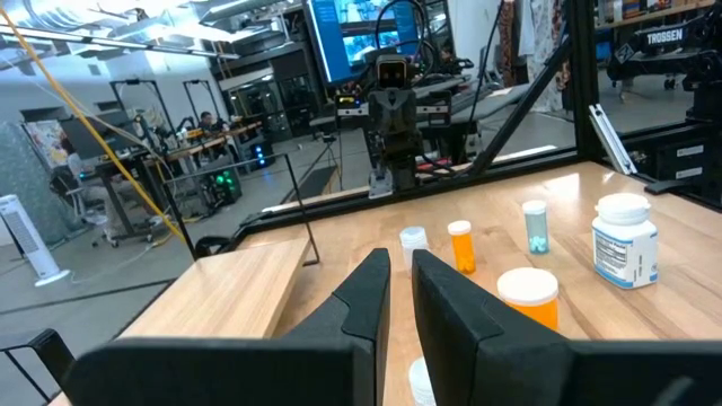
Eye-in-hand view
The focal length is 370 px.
Q1. What is the depth value of the white cap seen at [527, 285]? Round it.
A1. Around 28 centimeters.

Q2. What is the depth value of the bottle seen at [623, 227]? Round it.
A2. Around 34 centimeters.

Q3. To center the white cap seen at [527, 285] on the gripper's axis, what sideways and vertical motion is required? Round it.
A3. The offset is 12 centimeters to the right and 10 centimeters down.

Q4. Is the tool tip left of the bottle seen at [623, 227]?
A4. yep

